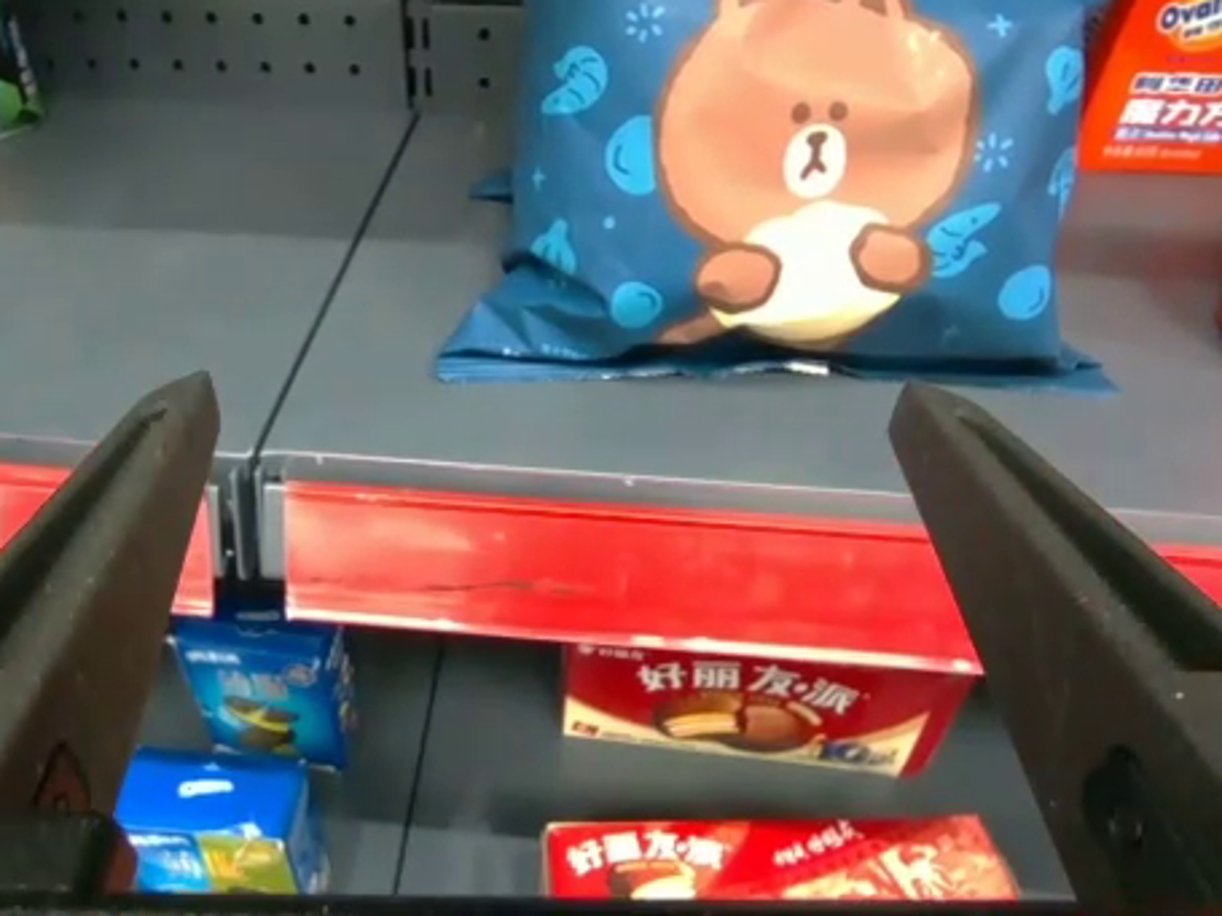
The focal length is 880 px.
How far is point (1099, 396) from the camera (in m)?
0.282
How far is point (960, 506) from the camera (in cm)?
10.7
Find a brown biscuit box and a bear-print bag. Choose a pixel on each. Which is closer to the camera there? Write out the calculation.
Brown biscuit box: at (839, 715), depth: about 61.4 cm
Bear-print bag: at (799, 122), depth: about 24.4 cm
Comparison: 24.4 < 61.4
Closer: bear-print bag
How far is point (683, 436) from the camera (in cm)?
26.7
